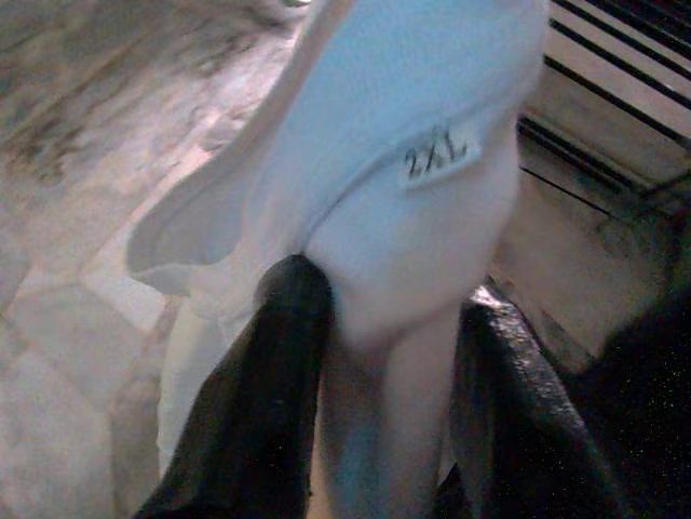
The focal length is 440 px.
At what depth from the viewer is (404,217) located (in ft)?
0.235

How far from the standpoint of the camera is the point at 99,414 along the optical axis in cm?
66.6

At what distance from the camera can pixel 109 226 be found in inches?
32.53

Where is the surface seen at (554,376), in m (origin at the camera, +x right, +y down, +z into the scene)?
(0.030, 0.017, 0.062)

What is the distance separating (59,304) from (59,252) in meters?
0.104

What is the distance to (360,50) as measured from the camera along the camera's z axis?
0.269 ft

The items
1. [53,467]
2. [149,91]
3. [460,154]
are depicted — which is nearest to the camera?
[460,154]

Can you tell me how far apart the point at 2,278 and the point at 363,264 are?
34.39 inches

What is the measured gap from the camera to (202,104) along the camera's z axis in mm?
1031

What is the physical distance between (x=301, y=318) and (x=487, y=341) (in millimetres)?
29

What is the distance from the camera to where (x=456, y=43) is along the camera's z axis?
71mm

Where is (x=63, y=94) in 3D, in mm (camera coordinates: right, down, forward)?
(-613, -348, 945)

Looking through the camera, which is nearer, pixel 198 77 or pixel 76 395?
pixel 76 395

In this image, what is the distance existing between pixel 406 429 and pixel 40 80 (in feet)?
3.857

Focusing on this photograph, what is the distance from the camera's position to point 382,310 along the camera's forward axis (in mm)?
72

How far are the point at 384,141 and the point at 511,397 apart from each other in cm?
4.5

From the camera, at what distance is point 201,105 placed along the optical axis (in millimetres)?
1028

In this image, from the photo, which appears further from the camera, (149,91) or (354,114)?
(149,91)

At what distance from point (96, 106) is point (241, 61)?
0.381m

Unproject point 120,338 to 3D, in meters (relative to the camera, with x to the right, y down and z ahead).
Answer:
(-0.375, 0.140, 0.726)

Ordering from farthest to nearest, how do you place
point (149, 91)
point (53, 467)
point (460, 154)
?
1. point (149, 91)
2. point (53, 467)
3. point (460, 154)

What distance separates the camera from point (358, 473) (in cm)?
8.1

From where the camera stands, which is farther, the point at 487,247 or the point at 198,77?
the point at 198,77
